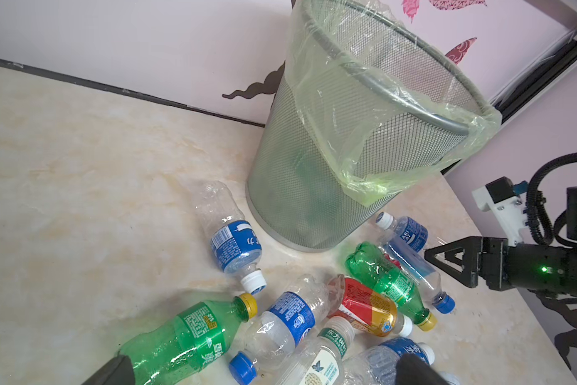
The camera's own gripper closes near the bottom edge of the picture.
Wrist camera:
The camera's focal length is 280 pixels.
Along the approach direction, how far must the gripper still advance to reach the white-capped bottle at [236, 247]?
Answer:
Looks like 24.9 centimetres.
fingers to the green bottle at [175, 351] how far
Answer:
Approximately 21.8 centimetres.
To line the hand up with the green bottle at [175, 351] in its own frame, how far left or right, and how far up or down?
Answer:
The in-plane displacement from the gripper axis to the green bottle at [175, 351] amounts to 8.5 centimetres to the left and 15.2 centimetres down.
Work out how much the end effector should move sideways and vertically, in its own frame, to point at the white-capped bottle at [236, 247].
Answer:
Go 3.0 centimetres to the left and 11.3 centimetres down.
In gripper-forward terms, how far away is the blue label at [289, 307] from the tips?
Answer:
20.3 centimetres more.
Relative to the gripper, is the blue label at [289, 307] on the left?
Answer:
no
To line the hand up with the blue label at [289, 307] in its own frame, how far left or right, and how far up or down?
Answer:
To line the gripper up with the blue label at [289, 307] in its own frame, it should move 3.7 centimetres to the right and 16.9 centimetres down.
